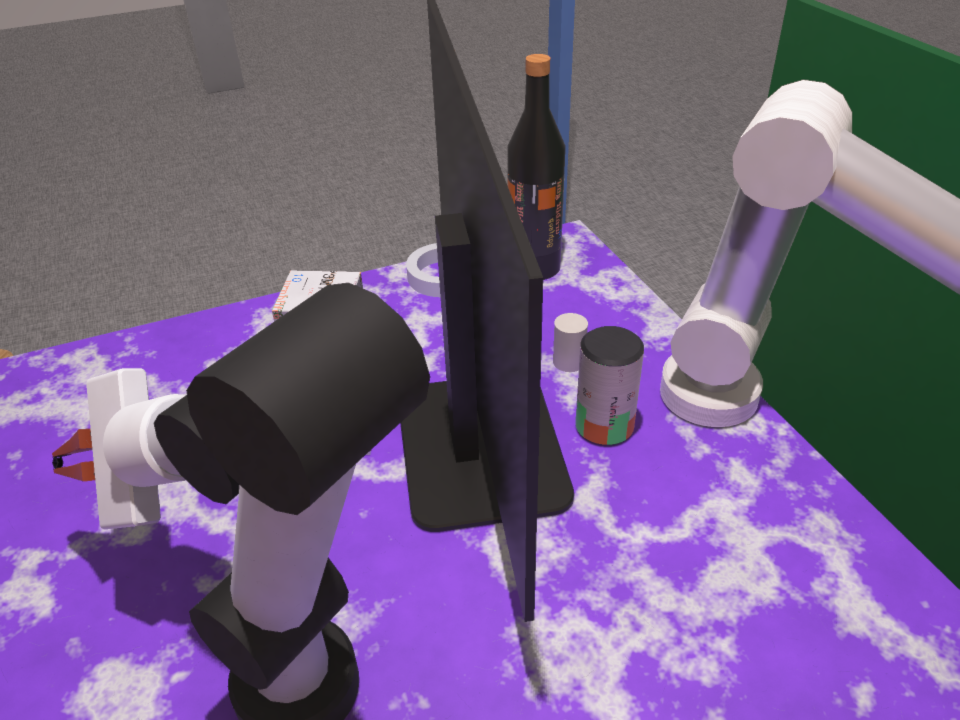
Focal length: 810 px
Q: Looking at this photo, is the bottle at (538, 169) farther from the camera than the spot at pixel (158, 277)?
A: no
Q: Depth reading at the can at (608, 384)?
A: 0.840 m
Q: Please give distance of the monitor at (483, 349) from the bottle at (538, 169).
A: 0.412 m
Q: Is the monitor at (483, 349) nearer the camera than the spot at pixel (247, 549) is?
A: no
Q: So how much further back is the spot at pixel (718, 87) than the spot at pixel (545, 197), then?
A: 2.463 m
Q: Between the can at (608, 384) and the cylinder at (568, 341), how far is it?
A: 0.140 m
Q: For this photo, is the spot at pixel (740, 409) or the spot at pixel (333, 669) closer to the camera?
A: the spot at pixel (333, 669)
